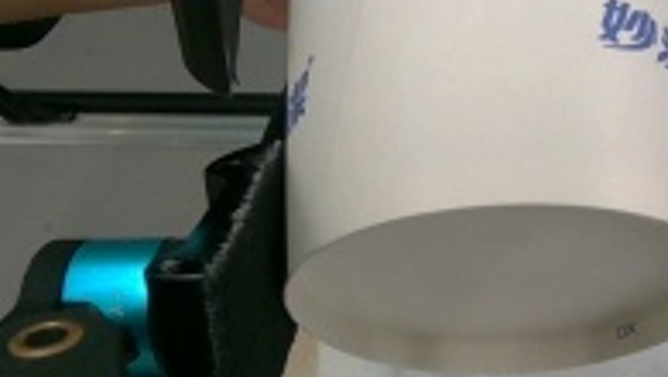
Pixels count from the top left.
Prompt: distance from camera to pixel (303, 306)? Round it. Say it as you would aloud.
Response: four inches

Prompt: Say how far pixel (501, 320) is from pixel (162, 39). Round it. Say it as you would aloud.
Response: sixty-seven inches

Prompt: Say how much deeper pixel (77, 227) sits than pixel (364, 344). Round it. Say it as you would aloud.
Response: forty-seven inches

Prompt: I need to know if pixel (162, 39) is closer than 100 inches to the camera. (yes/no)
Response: yes

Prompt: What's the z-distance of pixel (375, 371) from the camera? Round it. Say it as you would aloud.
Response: ten inches

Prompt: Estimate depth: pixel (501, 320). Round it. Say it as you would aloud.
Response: four inches

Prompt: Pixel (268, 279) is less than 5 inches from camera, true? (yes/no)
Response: yes

